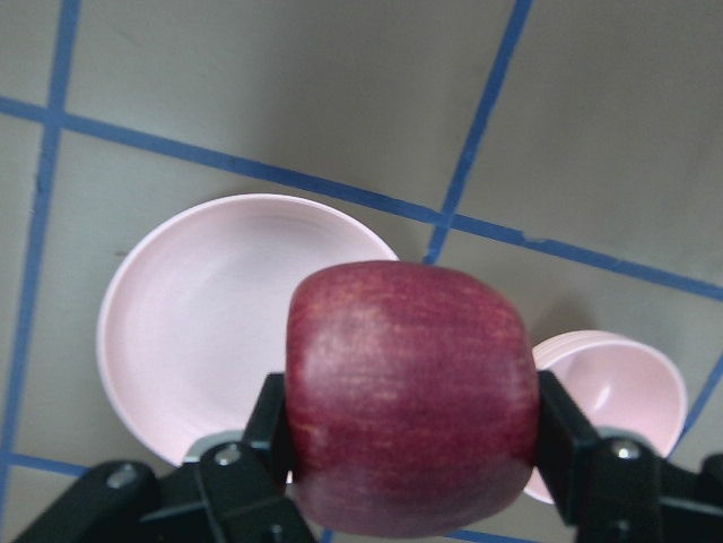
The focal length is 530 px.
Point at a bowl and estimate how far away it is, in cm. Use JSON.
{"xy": [192, 321], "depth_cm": 34.4}
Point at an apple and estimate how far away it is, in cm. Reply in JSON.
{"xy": [412, 404], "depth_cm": 12.3}
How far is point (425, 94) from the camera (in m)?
0.32
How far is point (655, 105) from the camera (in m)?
0.33
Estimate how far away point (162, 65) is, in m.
0.30
